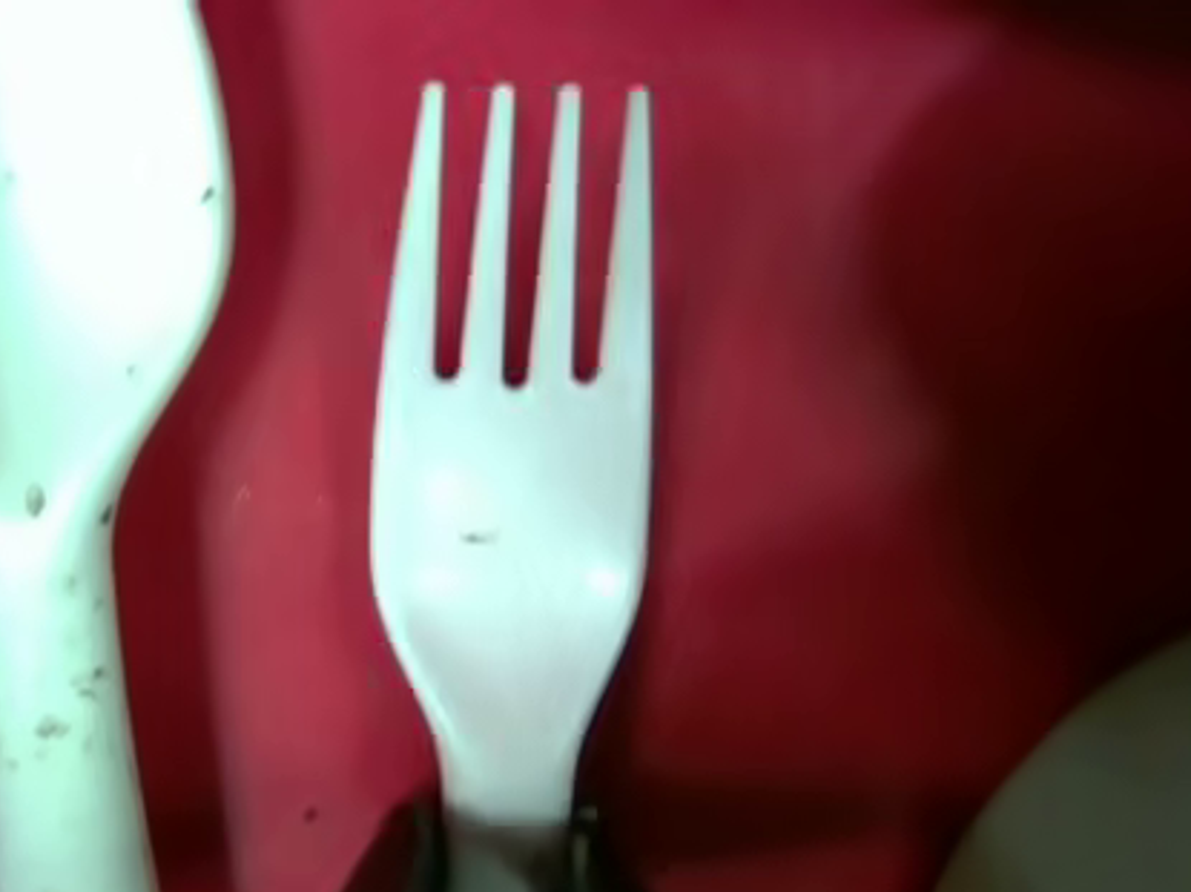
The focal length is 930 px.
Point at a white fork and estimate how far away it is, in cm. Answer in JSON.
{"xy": [509, 463], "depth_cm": 8.4}
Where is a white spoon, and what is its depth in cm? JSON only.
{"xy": [10, 124], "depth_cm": 7.3}
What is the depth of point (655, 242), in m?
0.084
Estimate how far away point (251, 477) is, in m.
0.087
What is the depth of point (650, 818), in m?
0.098
